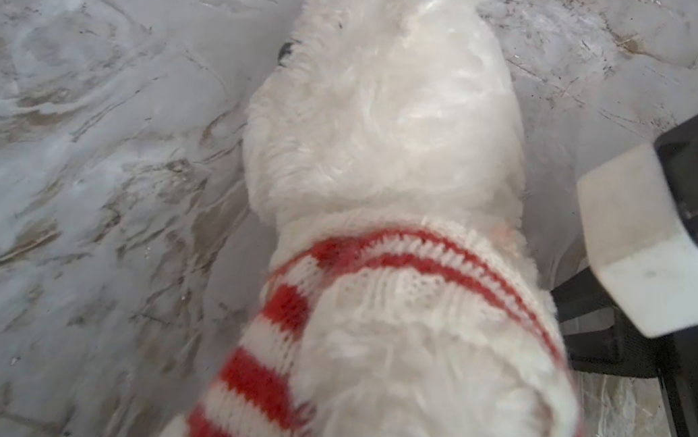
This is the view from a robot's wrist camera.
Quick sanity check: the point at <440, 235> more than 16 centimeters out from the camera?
No.
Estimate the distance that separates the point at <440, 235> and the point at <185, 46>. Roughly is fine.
22 centimeters.
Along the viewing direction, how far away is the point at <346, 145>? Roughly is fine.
15 centimeters.
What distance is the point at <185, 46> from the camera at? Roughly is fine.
28 centimeters.
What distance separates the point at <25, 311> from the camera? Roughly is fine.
22 centimeters.
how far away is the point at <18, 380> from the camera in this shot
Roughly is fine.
21 centimeters.
